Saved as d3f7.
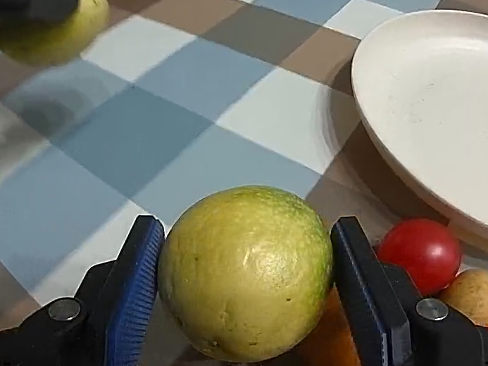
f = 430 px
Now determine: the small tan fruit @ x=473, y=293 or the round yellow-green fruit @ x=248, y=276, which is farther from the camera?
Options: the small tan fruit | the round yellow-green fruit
the small tan fruit
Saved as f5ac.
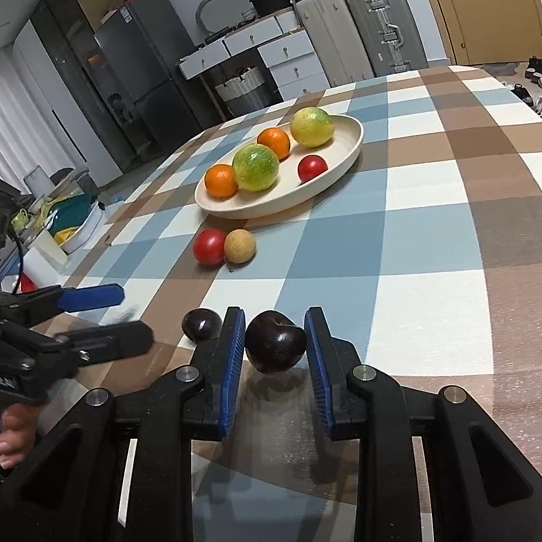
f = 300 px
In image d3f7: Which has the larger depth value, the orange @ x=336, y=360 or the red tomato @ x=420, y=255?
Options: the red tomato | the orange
the red tomato
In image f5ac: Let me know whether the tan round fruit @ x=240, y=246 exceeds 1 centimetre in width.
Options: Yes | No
Yes
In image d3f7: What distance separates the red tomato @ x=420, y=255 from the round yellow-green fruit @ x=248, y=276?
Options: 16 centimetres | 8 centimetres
8 centimetres
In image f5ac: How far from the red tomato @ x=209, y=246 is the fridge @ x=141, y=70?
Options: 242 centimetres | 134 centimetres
242 centimetres
